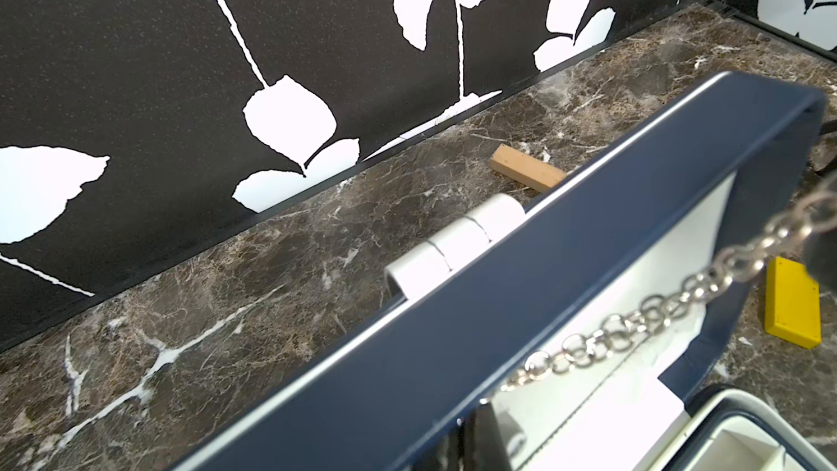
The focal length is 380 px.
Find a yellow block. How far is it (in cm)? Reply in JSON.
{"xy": [791, 320], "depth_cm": 27.4}
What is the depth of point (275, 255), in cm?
35.8
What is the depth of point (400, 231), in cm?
36.0
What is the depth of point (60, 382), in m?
0.30
